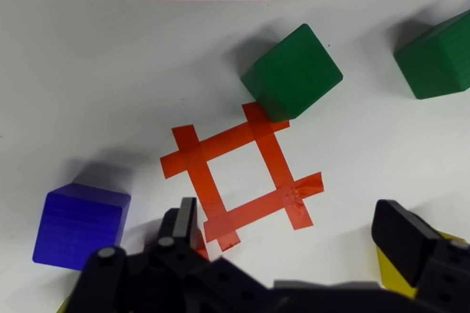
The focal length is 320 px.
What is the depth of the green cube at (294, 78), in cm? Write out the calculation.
Physical size ~ 4.9 cm
Edges: (271, 49), (314, 103)
Size in the image = sqrt((314 - 271)**2 + (103 - 49)**2) = 69 px
Depth = focal length * physical size / size in the image = 320 * 4.9 / 69 = 22.7 cm
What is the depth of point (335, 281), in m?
0.303
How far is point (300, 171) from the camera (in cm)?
29.0
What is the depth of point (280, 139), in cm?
28.6
